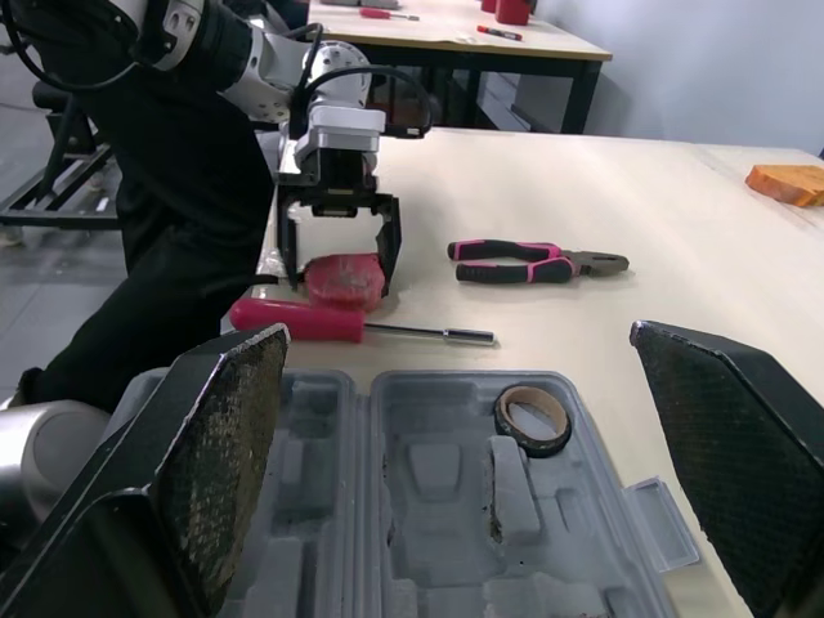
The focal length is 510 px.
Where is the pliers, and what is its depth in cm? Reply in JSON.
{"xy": [554, 264], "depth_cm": 40.5}
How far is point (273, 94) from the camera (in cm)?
38.3
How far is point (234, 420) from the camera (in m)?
0.073
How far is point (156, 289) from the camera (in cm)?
82.6
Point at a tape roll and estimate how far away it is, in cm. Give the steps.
Pixel: (536, 398)
Opposite edges: (500, 395), (564, 445)
Span in pixels = √((564 - 500)² + (445 - 395)²) = 81 px
Physical span ≈ 4.2 cm
Depth = focal length × physical span / span in pixels = 510 × 4.2 / 81 = 26.4 cm
